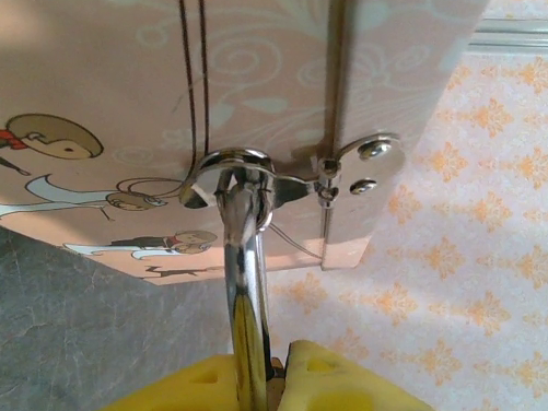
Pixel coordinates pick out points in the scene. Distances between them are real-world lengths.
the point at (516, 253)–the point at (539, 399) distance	192 mm
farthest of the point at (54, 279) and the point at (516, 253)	the point at (516, 253)
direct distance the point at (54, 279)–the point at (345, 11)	169 mm
